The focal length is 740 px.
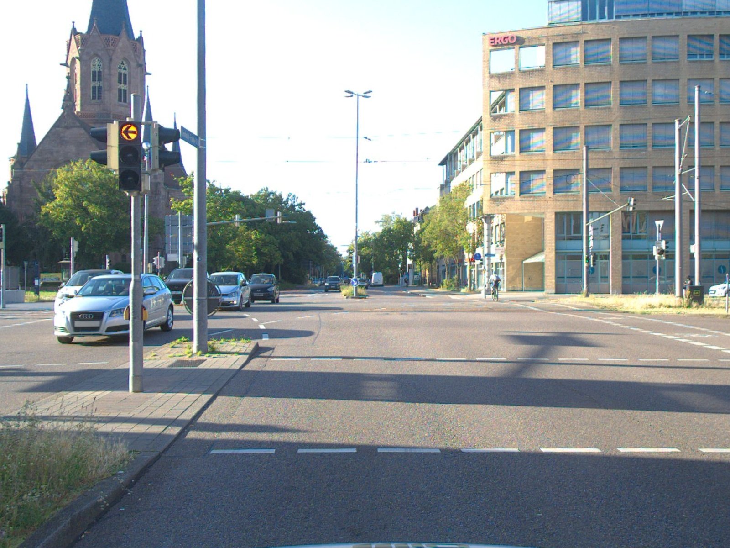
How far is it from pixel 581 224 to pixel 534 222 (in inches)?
468

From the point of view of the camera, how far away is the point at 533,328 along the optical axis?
60.6 ft

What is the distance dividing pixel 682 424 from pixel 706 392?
2337 mm

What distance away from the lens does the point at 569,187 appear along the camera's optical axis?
209 feet

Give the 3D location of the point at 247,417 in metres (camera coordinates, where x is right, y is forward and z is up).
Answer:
(-1.22, 7.65, -1.41)

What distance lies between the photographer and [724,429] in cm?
714

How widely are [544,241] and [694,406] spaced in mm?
57336

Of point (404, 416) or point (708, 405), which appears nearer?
point (404, 416)

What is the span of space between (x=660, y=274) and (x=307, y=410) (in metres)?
60.6

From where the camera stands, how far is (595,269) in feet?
209

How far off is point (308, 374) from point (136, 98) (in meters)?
4.27

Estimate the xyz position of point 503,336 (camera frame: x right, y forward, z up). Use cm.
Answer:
(306, 1620, -132)

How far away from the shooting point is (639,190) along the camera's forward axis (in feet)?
205

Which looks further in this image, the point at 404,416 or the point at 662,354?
the point at 662,354

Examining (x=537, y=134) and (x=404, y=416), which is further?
(x=537, y=134)

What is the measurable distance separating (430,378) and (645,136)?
192 ft

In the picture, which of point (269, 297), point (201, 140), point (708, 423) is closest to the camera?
point (708, 423)

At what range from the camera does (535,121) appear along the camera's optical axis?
6439cm

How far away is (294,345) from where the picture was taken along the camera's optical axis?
14.7 meters

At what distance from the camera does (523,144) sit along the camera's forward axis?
64957 millimetres

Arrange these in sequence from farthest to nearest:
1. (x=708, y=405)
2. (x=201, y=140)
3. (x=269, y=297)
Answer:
(x=269, y=297) → (x=201, y=140) → (x=708, y=405)

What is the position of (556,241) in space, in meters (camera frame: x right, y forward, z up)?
(16.83, 64.63, 2.69)

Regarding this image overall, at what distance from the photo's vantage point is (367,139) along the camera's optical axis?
28921 millimetres
